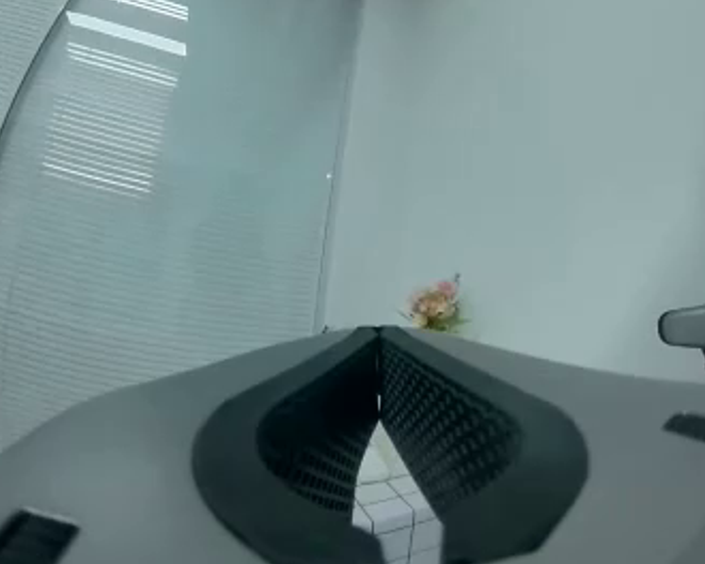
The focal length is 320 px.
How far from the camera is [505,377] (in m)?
0.076

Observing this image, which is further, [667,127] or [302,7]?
[302,7]

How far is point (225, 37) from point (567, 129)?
3.667 feet

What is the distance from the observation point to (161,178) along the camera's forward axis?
0.853 m

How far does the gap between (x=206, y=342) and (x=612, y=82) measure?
1245 mm

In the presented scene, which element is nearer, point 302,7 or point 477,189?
point 477,189

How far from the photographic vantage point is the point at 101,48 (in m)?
0.702

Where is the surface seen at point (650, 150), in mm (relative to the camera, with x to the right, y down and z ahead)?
(558, -201, 425)

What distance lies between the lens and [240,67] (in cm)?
90.0

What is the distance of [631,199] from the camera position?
0.473 m

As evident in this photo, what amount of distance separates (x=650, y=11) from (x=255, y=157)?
114.0 centimetres

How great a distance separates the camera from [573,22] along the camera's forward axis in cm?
51.1

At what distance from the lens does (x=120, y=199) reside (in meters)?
0.813

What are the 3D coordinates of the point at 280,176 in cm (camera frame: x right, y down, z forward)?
(-24.0, -33.5, 100.5)

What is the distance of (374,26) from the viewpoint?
1.076m

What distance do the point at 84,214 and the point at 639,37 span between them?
4.784ft

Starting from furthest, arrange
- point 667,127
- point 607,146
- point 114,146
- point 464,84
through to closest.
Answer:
point 464,84, point 114,146, point 607,146, point 667,127

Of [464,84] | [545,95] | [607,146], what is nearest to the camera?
[607,146]

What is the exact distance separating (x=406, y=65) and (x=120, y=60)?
1.113m

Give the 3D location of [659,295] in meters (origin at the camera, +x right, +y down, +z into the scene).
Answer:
(0.518, 0.065, 0.438)

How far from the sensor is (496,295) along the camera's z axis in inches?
30.55

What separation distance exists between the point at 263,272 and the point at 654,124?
1.065m

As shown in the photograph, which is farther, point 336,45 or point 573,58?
point 336,45
